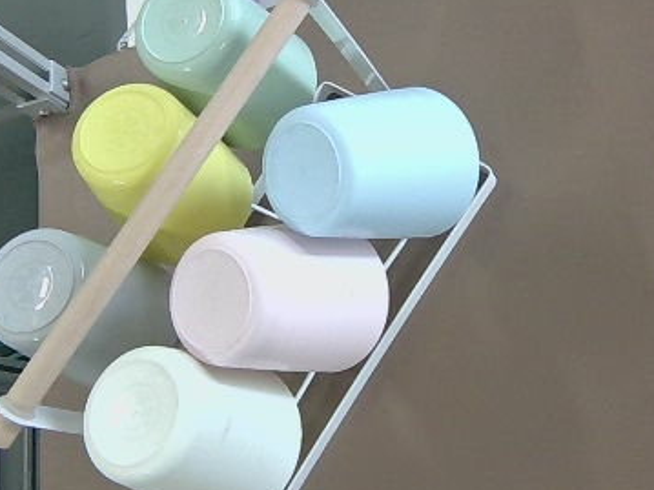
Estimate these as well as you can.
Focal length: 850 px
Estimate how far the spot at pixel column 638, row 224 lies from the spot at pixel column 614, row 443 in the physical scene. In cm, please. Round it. The spot at pixel column 614, row 443 and the spot at pixel column 638, row 224 sit about 12 cm from each other.
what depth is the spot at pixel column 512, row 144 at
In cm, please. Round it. Along the camera's viewing axis, the spot at pixel column 512, row 144 is 50 cm out.
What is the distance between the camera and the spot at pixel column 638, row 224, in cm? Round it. Measured from the camera, the spot at pixel column 638, row 224 is 46 cm away.
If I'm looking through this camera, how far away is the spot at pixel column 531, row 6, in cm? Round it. From where the picture was taken, the spot at pixel column 531, row 6 is about 52 cm away.
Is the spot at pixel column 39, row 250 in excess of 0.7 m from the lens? no
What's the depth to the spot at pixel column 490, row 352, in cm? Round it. The distance between the lens and the spot at pixel column 490, row 352 is 47 cm.
